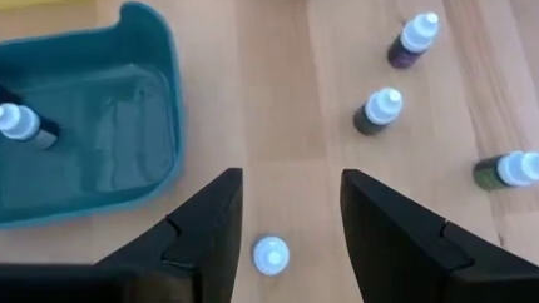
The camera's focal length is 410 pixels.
**Is it false that the teal tray @ 119,29 sits left of the photo's centre?**
No

**If the teal tray @ 119,29 were pushed directly toward the centre of the photo, which way would it move in the image, left or right?**
Right

